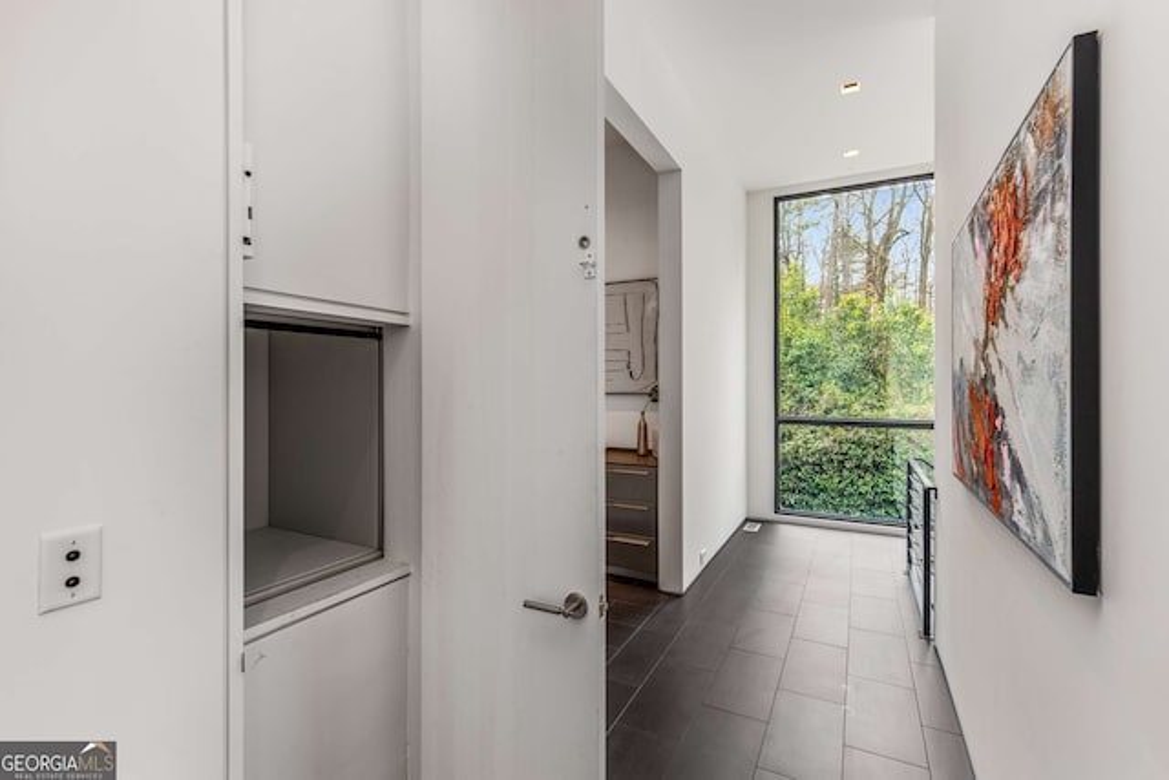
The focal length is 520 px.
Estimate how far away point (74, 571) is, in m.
0.77
